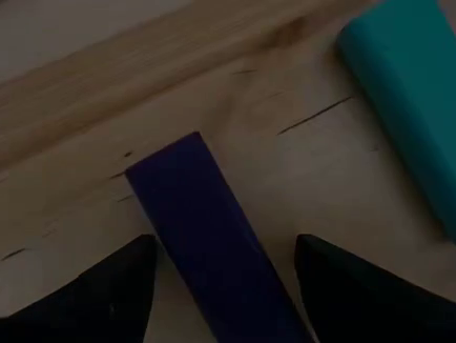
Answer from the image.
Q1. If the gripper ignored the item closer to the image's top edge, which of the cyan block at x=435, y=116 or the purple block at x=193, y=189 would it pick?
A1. The purple block

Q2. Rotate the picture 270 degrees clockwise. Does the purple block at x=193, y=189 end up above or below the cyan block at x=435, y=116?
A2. Below

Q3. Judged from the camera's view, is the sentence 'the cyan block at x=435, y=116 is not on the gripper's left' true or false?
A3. True

